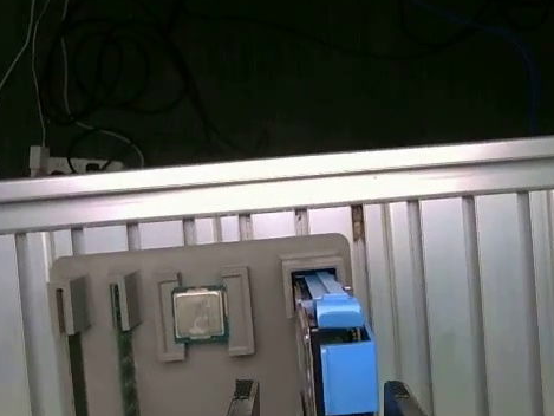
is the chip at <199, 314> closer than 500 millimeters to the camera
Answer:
yes
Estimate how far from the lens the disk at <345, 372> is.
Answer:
~169 millimeters
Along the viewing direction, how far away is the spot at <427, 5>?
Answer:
~1144 millimeters
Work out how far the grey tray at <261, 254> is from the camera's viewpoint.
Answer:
~322 millimeters
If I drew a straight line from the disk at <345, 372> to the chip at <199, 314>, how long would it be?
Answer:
~161 millimeters
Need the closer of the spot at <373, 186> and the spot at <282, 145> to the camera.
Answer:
the spot at <373, 186>
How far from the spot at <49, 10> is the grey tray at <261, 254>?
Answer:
~1160 millimeters
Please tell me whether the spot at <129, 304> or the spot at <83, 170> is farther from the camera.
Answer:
the spot at <83, 170>
